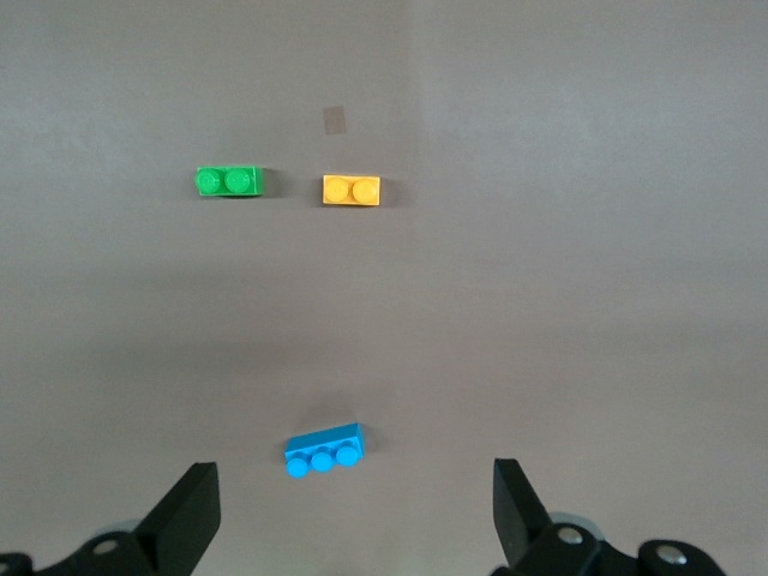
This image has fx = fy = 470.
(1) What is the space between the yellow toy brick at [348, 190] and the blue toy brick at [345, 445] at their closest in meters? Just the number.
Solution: 0.281
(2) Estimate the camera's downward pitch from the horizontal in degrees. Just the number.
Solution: 78
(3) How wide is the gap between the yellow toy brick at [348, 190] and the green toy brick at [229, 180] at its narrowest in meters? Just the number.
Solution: 0.071
